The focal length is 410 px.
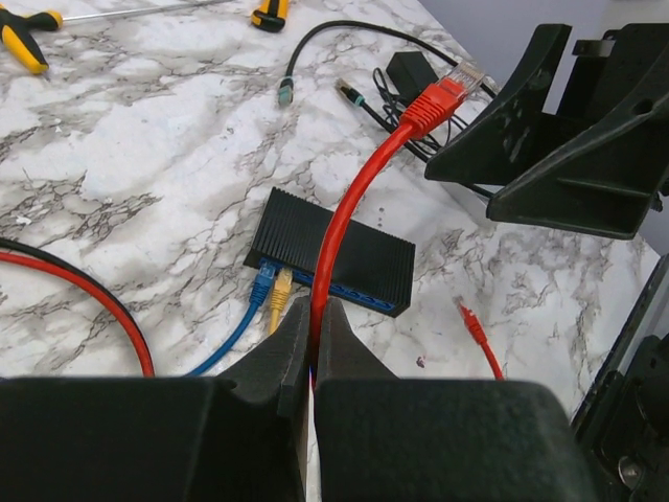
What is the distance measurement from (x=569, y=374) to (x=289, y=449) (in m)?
0.430

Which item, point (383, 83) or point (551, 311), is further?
point (383, 83)

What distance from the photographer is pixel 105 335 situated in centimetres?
27.0

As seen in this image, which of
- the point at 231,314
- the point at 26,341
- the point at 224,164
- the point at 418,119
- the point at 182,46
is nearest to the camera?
the point at 418,119

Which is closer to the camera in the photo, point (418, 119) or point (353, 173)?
point (418, 119)

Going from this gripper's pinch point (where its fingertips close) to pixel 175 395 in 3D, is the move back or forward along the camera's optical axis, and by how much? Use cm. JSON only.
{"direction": "back", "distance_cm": 11.5}

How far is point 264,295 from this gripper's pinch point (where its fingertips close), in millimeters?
170

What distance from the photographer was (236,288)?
0.321 meters

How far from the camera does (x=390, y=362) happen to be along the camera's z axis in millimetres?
342

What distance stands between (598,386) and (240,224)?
1.304 ft

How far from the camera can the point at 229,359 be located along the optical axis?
294 mm

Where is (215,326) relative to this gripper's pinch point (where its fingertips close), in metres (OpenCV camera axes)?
(-0.083, 0.033, 0.152)

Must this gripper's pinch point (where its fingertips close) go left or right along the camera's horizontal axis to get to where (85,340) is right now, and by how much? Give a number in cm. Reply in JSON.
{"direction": "left", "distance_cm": 15.8}

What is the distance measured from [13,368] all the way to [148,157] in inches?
7.29

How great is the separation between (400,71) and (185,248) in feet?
1.179

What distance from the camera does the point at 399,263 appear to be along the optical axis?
0.360 m

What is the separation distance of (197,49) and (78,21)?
10.6cm

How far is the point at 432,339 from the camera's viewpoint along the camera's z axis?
1.213 ft

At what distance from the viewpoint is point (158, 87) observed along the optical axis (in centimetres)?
38.2

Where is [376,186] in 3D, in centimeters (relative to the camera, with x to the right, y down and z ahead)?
(4.1, -7.3, 43.2)

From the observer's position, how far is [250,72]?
438mm

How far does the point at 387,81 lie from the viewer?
1.737 feet

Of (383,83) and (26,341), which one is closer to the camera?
(26,341)

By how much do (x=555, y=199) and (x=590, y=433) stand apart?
0.303 meters

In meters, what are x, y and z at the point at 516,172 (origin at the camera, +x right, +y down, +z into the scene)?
(0.121, -0.057, 0.276)

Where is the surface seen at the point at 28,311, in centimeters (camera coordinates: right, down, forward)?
(-19.8, 3.5, 25.9)

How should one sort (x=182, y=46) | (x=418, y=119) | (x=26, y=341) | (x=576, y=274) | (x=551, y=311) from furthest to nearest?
(x=576, y=274)
(x=551, y=311)
(x=182, y=46)
(x=26, y=341)
(x=418, y=119)
